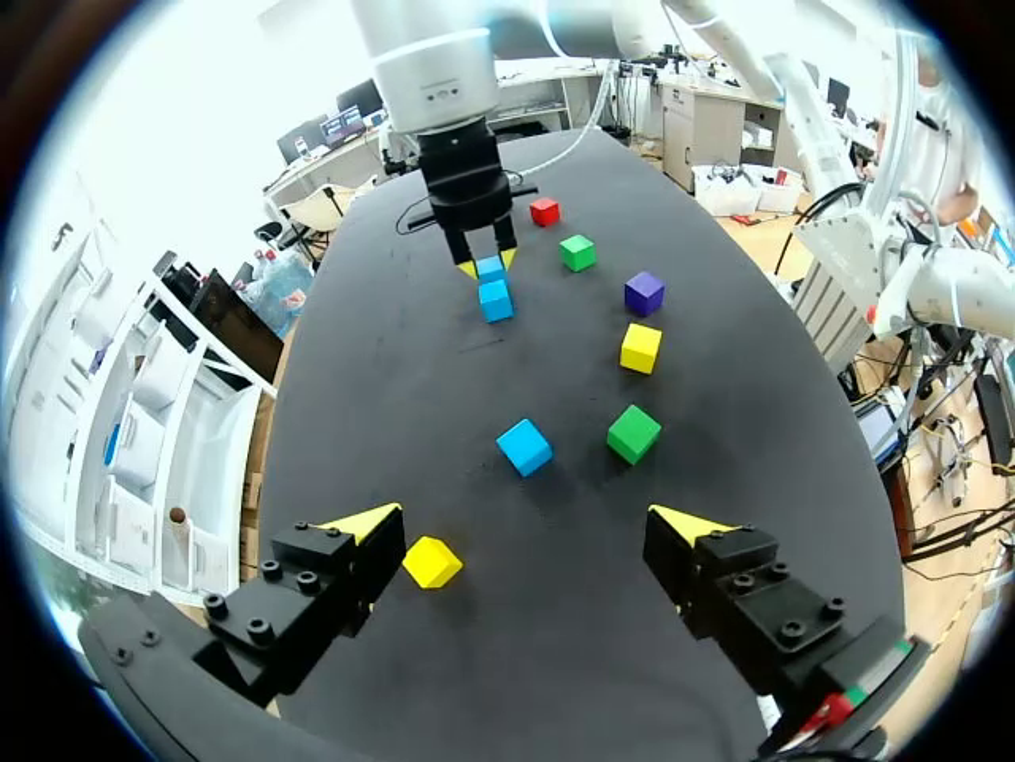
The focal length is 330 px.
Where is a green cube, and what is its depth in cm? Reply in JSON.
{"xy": [631, 435], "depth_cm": 24.2}
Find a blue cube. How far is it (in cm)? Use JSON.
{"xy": [527, 448], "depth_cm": 25.4}
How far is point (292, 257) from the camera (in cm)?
163.5
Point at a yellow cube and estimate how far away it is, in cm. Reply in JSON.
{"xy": [639, 350], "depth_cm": 27.7}
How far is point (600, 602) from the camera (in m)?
0.21
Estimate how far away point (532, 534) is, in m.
0.25
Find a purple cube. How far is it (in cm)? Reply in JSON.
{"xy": [643, 292], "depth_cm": 30.8}
